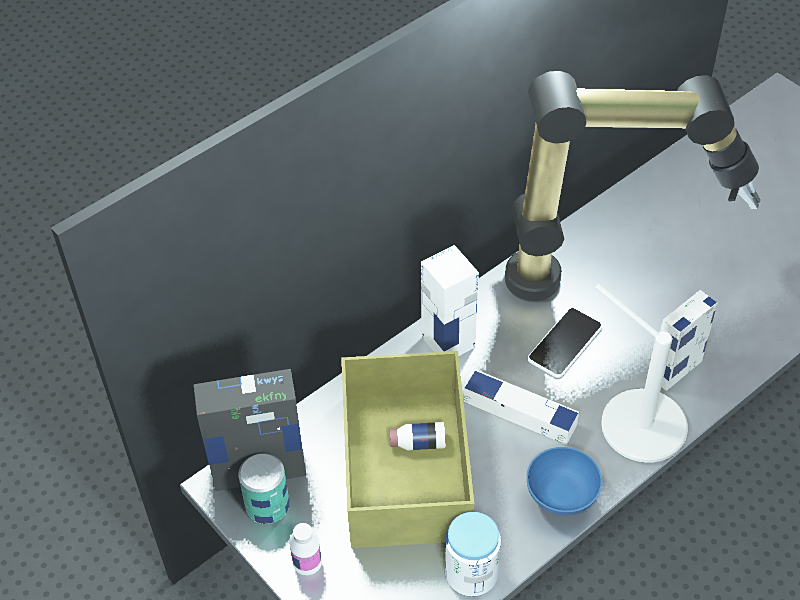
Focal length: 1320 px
Which has the lower depth value, point (764, 187) or the jar at (472, 554)? Tell me briefly. -> The jar at (472, 554), it seems.
The box at (249, 424) is how far from the camera, in m? Tell me briefly. -> It's roughly 2.10 metres from the lens.
Can you tell me which is farther away, the bowl at (564, 480) or point (71, 536)? Tell me briefly. -> My answer is point (71, 536).
